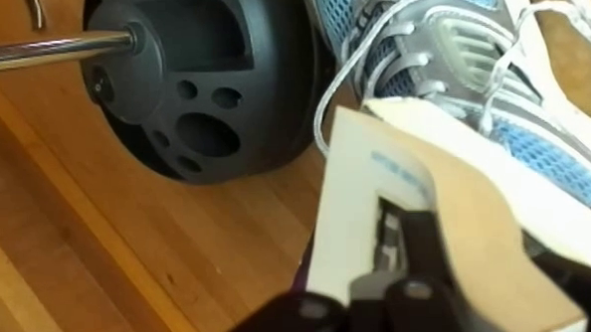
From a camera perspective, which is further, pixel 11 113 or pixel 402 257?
pixel 11 113

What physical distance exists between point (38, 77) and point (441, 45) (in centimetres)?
43.9

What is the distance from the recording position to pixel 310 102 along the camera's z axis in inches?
16.97

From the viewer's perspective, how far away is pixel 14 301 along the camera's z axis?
0.43 metres

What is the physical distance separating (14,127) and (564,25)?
49.5 cm

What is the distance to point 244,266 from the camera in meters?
0.53

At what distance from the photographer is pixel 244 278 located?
0.54 meters

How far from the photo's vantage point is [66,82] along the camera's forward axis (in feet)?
2.02

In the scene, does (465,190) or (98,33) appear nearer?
(465,190)

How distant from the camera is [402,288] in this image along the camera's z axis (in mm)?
128

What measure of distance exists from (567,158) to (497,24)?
0.07 m

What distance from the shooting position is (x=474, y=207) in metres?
0.15

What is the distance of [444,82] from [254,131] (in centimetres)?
15.2

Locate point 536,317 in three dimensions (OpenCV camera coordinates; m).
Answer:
(0.040, 0.025, 0.118)

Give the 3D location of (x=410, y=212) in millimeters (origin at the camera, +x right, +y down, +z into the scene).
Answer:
(27, 11, 166)

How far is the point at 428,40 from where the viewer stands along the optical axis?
0.993 feet

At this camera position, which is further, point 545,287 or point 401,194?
point 401,194

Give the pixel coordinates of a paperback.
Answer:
[494, 251]
